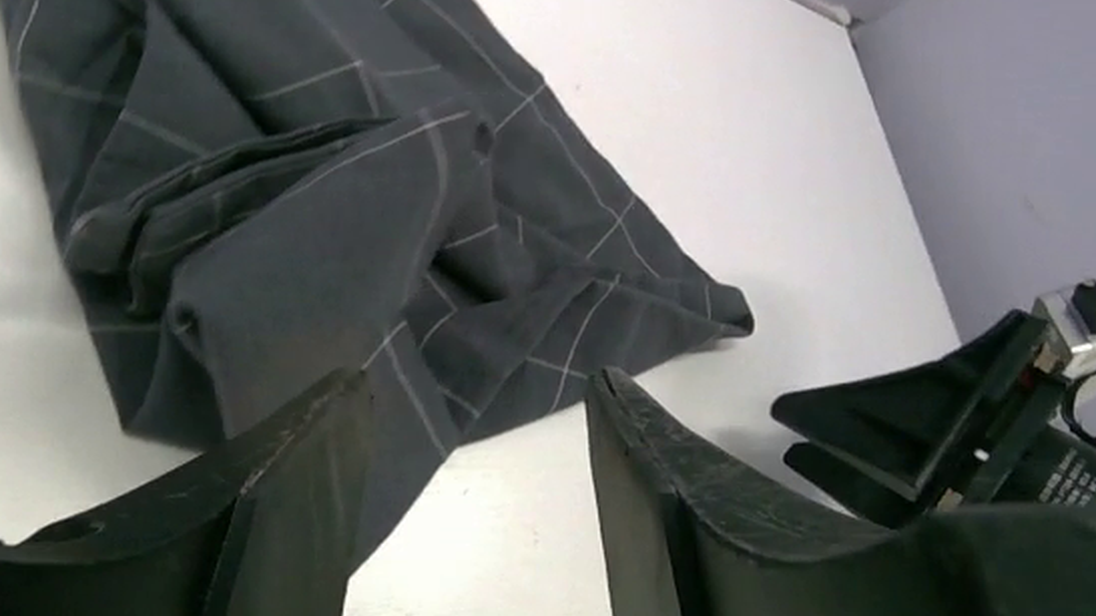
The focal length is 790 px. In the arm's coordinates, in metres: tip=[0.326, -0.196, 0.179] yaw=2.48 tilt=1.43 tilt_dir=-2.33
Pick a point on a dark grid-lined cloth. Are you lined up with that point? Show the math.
Dark grid-lined cloth: pixel (314, 175)
Where the gripper would land if it went straight down: (219, 542)
Offset right in the image ~ -0.010 m, ignoring height (the point only appears right of the landing spot because of the viewpoint)
Offset up in the image ~ 0.102 m
Image right, in the arm's axes = (cos(yaw), sin(yaw)) = (cos(2.48), sin(2.48)) = (-0.789, 0.614)
Image up, in the arm's axes = (-sin(yaw), cos(yaw)) = (-0.614, -0.789)
Move = offset right * image right + offset up * image up = -0.010 * (-0.789, 0.614) + 0.102 * (-0.614, -0.789) = (-0.055, -0.087) m
Target = tip + move = (0.326, -0.196) + (-0.055, -0.087) = (0.271, -0.283) m
Distance to move = sqrt((-0.055)**2 + (-0.087)**2) = 0.103 m
Lined up (within 0.02 m)? 0.103 >= 0.02, so no
